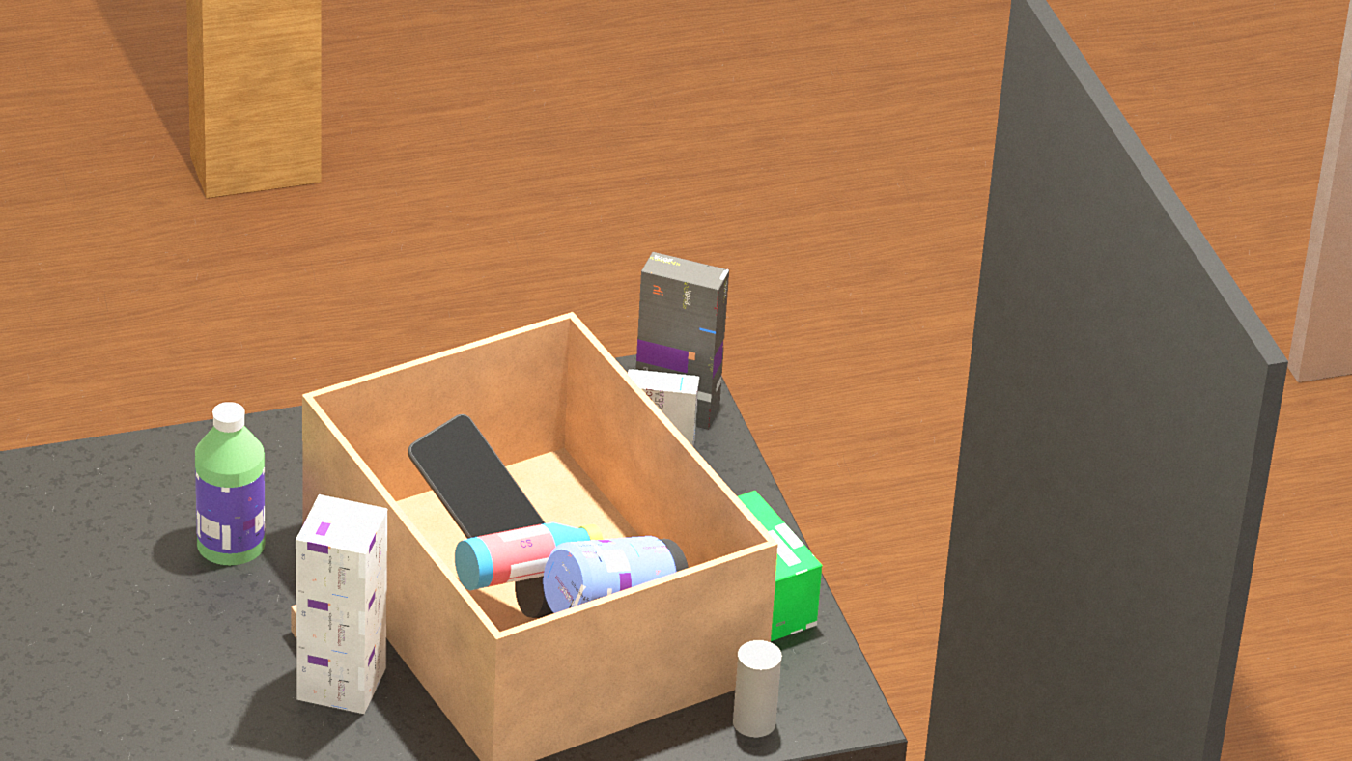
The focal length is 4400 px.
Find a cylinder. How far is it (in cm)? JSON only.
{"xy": [757, 689], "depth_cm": 412.7}
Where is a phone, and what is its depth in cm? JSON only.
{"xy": [471, 480], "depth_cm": 421.8}
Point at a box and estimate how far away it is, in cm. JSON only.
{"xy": [341, 604], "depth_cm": 408.5}
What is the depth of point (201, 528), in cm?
431.2
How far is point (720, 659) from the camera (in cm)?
417.9
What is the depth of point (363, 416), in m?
4.317
